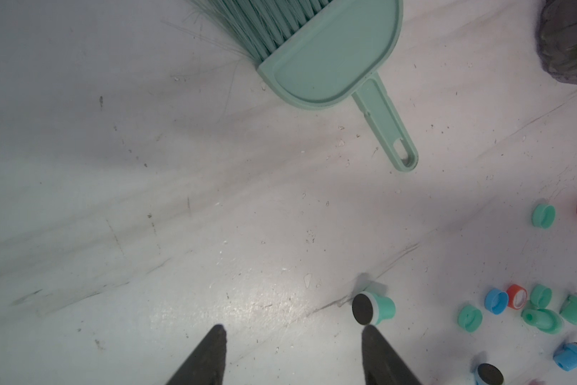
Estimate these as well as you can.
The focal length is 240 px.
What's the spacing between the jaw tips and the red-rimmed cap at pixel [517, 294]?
The gap is 317 mm.
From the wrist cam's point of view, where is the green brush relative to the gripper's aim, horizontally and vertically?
14 mm right and 107 mm up should do it.
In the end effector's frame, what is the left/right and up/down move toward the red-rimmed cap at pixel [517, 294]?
Aligning the claw with the red-rimmed cap at pixel [517, 294] in the gripper frame takes 255 mm right and 125 mm down.
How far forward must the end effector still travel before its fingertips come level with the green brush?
The green brush is 130 mm ahead.
